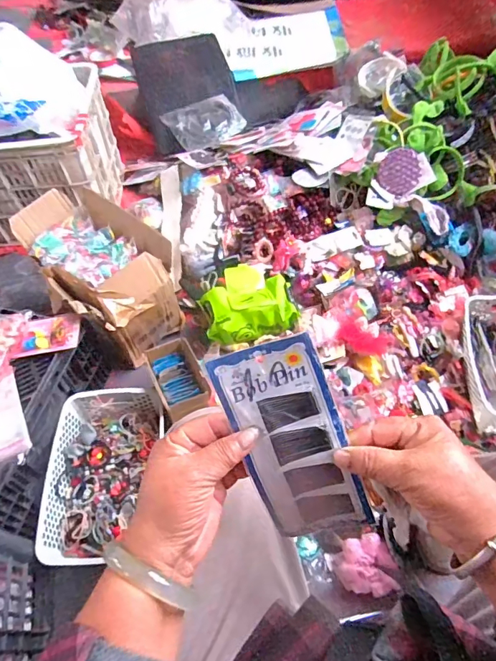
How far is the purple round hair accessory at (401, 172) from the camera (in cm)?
104.7
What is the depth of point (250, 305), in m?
0.962
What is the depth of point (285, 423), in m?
0.334
